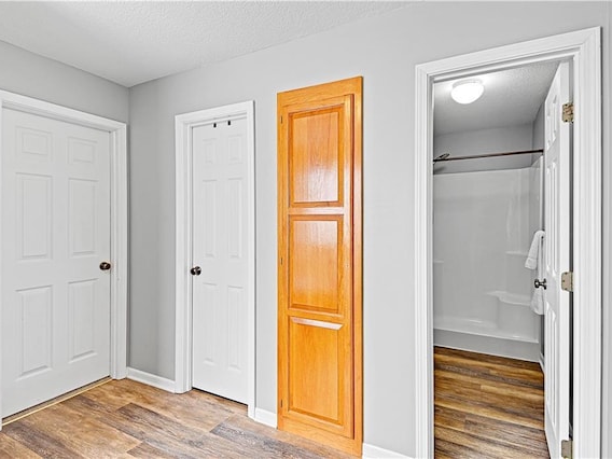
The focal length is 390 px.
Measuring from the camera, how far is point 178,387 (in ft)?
9.81

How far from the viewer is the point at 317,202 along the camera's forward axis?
7.68 feet

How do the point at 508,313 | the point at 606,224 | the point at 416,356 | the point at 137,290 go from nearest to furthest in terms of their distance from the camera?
the point at 606,224 < the point at 416,356 < the point at 137,290 < the point at 508,313

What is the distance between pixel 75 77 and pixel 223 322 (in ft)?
7.06

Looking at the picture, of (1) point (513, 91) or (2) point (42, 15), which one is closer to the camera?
(2) point (42, 15)

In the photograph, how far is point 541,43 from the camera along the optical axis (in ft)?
5.73

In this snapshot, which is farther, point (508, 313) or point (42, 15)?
point (508, 313)

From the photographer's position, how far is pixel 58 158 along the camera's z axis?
2846mm

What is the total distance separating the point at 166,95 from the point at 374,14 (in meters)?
1.76

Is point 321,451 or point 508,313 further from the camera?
point 508,313

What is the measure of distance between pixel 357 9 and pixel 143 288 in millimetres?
2588

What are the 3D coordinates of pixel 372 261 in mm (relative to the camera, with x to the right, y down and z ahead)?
(376, 180, 2186)

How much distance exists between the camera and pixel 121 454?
2194 mm

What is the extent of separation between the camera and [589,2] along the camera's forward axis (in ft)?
5.47

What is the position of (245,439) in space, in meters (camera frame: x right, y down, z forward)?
(-0.37, 1.28, 2.36)

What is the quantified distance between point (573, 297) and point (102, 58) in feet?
10.5

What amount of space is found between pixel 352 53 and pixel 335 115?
1.20 feet

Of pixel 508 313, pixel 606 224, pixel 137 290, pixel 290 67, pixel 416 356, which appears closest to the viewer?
pixel 606 224

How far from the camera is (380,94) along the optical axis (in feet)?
7.05

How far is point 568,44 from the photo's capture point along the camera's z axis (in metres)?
1.69

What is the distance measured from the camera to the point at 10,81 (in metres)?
2.50

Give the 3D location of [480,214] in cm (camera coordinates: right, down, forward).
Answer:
(186, -16, 412)

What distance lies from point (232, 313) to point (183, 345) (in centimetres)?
51
